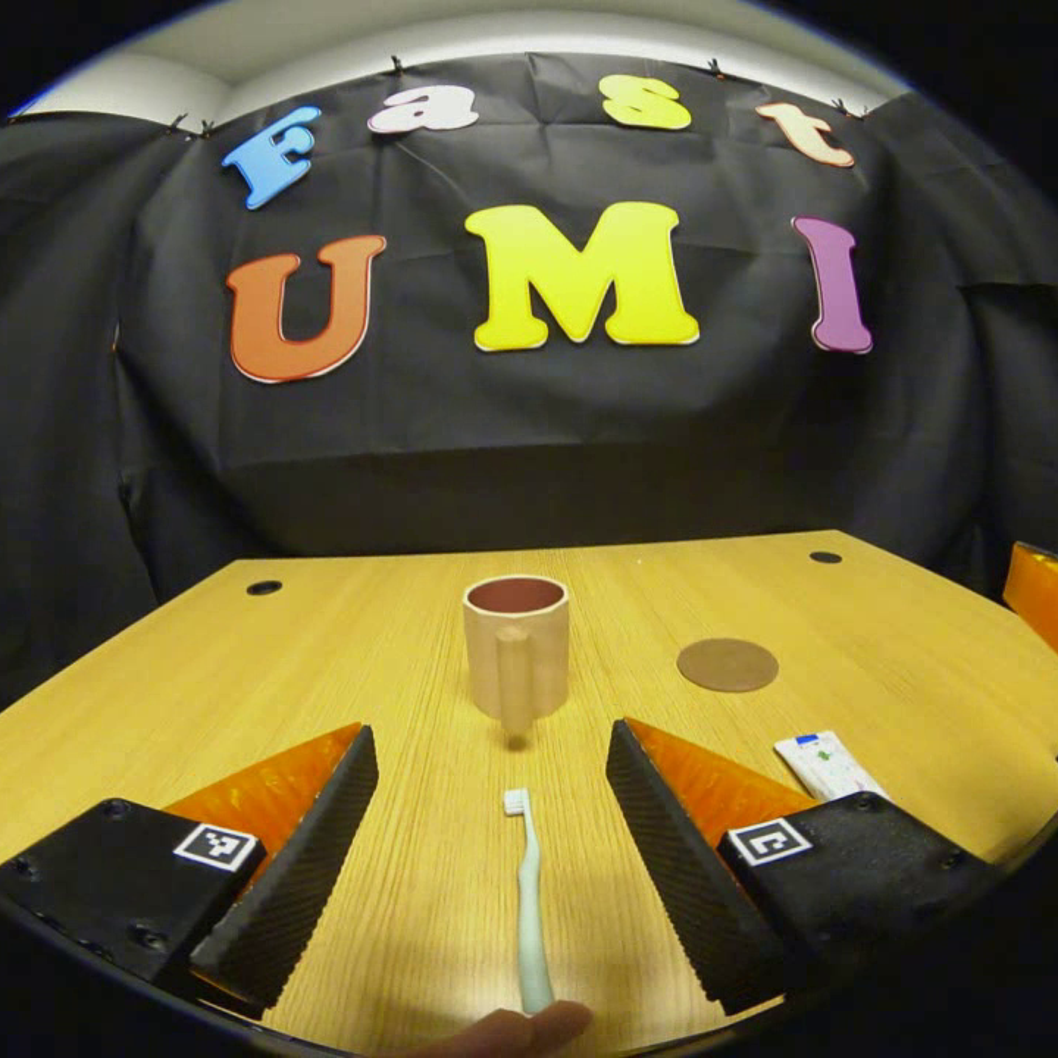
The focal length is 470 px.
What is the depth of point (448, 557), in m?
0.650
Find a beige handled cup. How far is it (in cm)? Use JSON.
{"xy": [510, 673], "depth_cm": 24.9}
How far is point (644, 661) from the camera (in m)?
0.362
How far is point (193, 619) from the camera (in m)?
0.459
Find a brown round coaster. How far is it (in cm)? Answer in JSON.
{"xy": [719, 663], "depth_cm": 34.3}
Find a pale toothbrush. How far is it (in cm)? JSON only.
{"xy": [517, 798], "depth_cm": 22.7}
